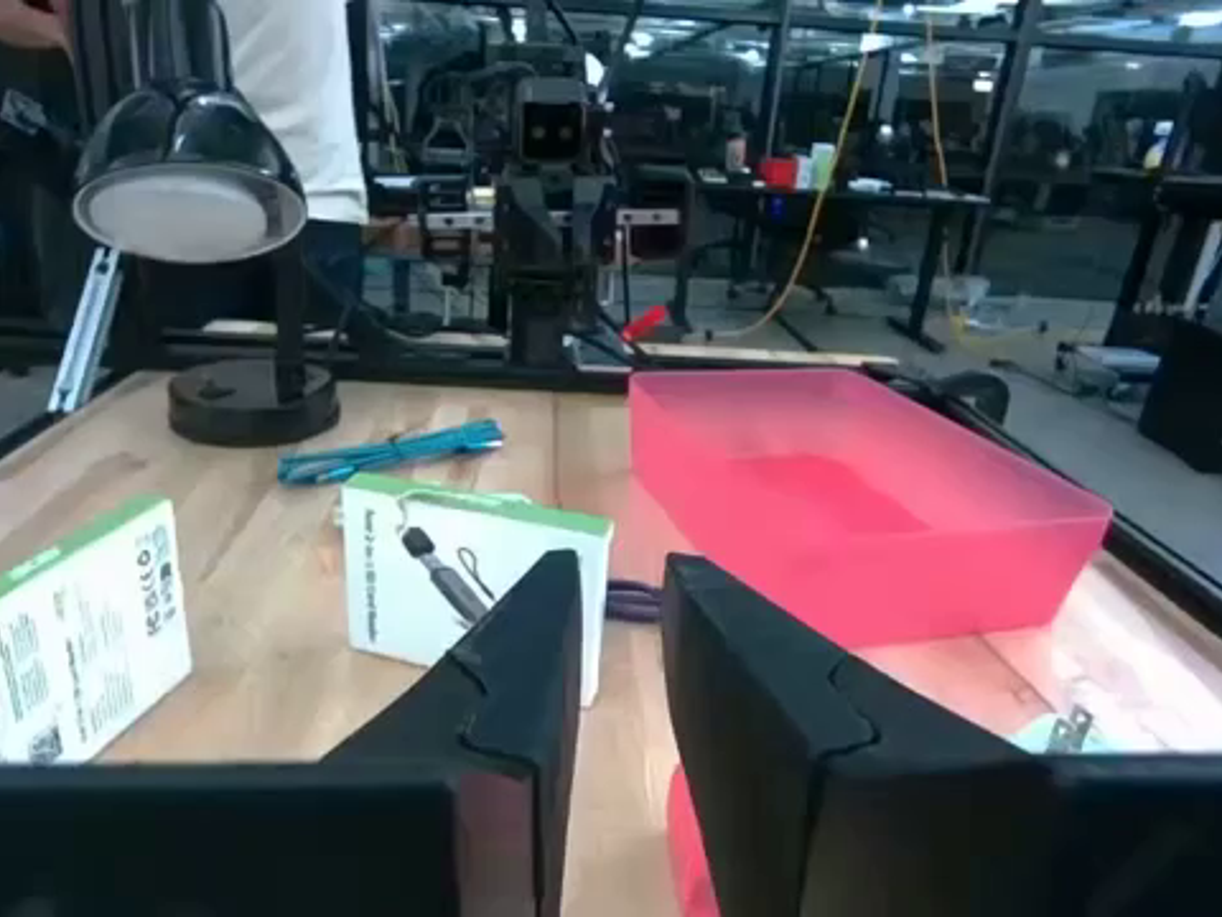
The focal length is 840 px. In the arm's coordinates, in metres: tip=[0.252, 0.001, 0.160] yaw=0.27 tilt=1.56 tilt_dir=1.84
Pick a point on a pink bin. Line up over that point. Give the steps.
Pink bin: at (843, 546)
Where the gripper would land: below the picture
Gap right in the picture ≈ 0.120 m
Gap up in the picture ≈ 0.241 m
Picture right, in the arm's axes = (cos(yaw), sin(yaw)) = (cos(0.27), sin(0.27)) = (0.964, 0.267)
Picture up, in the arm's axes = (-sin(yaw), cos(yaw)) = (-0.267, 0.964)
Move = gap right × picture right + gap up × picture up = 0.120 × (0.964, 0.267) + 0.241 × (-0.267, 0.964) = (0.051, 0.264) m
Target = tip + move = (0.252, 0.001) + (0.051, 0.264) = (0.303, 0.265) m
Distance to move = √(0.051² + 0.264²) = 0.269 m
Lined up before moving (within 0.02 m)? 0.269 ≥ 0.02, so no
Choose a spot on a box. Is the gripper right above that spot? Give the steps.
Box: at (11, 678)
Where the gripper would land: below the picture
Gap right in the picture ≈ -0.187 m
Gap up in the picture ≈ 0.131 m
Picture right, in the arm's axes = (cos(yaw), sin(yaw)) = (cos(0.27), sin(0.27)) = (0.964, 0.267)
Picture up, in the arm's axes = (-sin(yaw), cos(yaw)) = (-0.267, 0.964)
Move = gap right × picture right + gap up × picture up = -0.187 × (0.964, 0.267) + 0.131 × (-0.267, 0.964) = (-0.215, 0.076) m
Target = tip + move = (0.252, 0.001) + (-0.215, 0.076) = (0.037, 0.077) m
Distance to move = √((-0.215)² + 0.076²) = 0.228 m
Lined up (within 0.02 m)? 0.228 ≥ 0.02, so no
